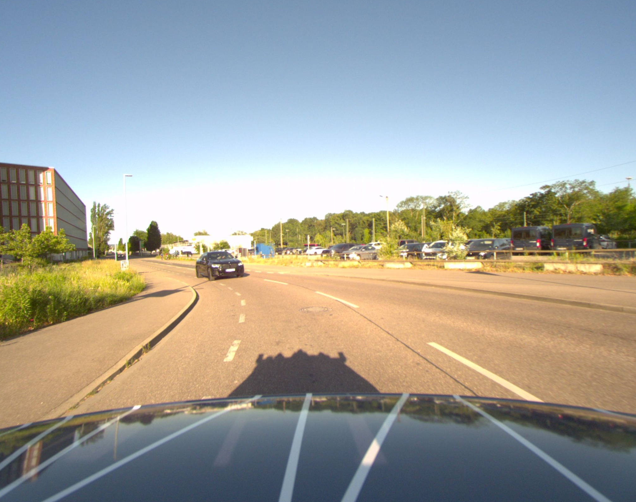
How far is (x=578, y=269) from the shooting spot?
11103mm

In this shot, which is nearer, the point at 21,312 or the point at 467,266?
the point at 21,312

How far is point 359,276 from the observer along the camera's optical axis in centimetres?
1526

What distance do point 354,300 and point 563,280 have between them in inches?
314

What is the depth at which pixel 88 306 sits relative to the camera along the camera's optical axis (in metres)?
7.16

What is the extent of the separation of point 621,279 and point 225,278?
18.3 m

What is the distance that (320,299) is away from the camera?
9.24 meters

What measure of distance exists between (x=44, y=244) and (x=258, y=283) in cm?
3525

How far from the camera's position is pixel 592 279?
10.5 m

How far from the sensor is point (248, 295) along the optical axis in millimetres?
10804

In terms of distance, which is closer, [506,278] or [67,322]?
[67,322]

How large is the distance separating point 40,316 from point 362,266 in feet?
53.7

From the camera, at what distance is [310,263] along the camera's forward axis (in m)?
24.5

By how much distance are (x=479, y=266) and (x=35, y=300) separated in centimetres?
1600

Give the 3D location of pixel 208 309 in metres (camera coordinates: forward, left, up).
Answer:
(8.38, 3.25, -1.73)

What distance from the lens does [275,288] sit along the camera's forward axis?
39.7 ft

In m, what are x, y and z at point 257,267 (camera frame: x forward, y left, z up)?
(28.19, 6.01, -1.60)

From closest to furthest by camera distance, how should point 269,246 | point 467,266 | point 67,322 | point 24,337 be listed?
point 24,337, point 67,322, point 467,266, point 269,246

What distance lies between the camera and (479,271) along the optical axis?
1389cm

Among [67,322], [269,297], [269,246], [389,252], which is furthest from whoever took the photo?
[269,246]

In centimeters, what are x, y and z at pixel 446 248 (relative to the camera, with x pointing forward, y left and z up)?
(1793, -788, 15)

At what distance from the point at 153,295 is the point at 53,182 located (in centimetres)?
7325

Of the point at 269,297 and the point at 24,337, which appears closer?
the point at 24,337
